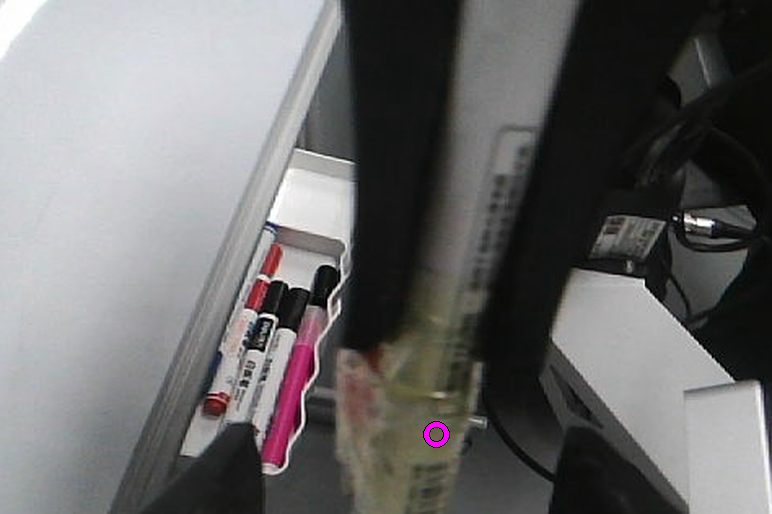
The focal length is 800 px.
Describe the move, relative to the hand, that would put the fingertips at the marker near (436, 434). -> 0.4 cm to the right / 1.0 cm up / 0.4 cm back
